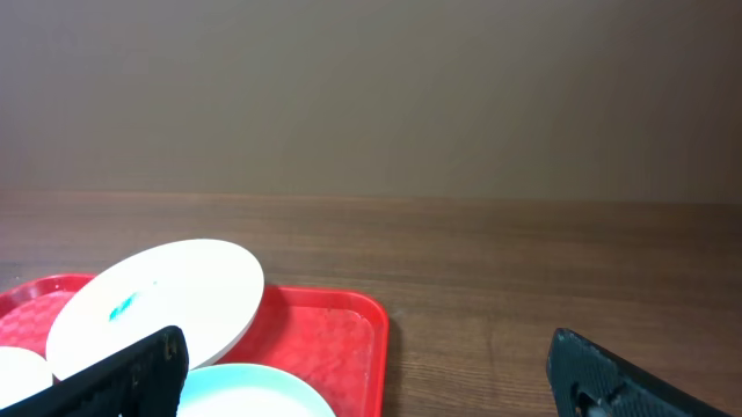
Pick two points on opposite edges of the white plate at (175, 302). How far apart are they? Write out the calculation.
Physical size: about 18.6 cm
Edges: (59, 314), (261, 299)
Size in pixels = sqrt((261 - 59)^2 + (314 - 299)^2) = 203 px
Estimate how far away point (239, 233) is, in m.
0.534
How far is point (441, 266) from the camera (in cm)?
44.5
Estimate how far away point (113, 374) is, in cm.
6.8
